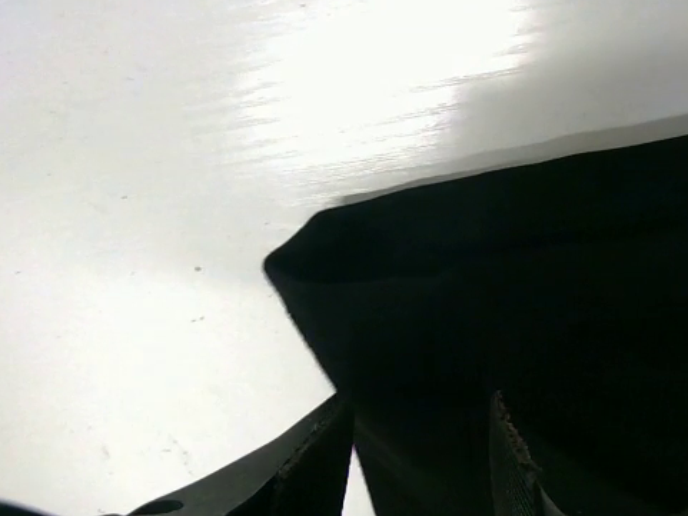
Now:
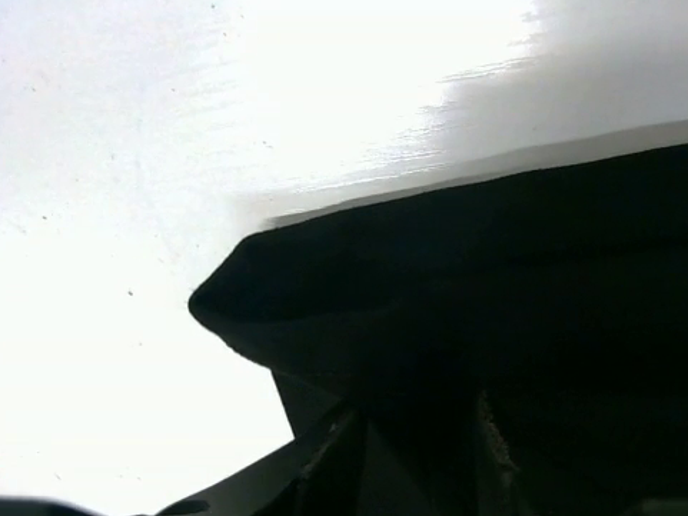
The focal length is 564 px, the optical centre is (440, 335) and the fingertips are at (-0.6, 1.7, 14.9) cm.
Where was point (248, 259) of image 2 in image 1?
[317, 229]
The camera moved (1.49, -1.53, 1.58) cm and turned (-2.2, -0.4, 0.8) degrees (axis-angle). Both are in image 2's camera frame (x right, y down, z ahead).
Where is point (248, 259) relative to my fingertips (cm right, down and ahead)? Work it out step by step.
In image 1: (317, 229)
Lens distortion: small
With the camera's turn undone = (317, 229) rotated by (2.2, 0.4, -0.8) degrees = (319, 208)
Disparity in x = 319 - 248 = 71 px
Pixels from centre = 319 - 440 = -121 px
Depth = (focal length * move right - pixels from centre * move ahead) / disparity = (564 * 1.49 - (-121) * 1.58) / 71 = (840.36 - (-191.18)) / 71 = 1031.54 / 71 = 14.5 cm
Right of the camera = (x - centre x) * depth / focal length = (248 - 440) * 14.5 / 564 = -4.9 cm
Down from the camera = (y - centre y) * depth / focal length = (259 - 335) * 14.5 / 564 = -2.0 cm
From the fingertips = (right, down, depth) - fingertips = (-4.9, -2.0, 14.5) - (-0.6, 1.7, 14.9) = (-4.3, -3.7, -0.4) cm
If I closed now, would that point be between the fingertips? no
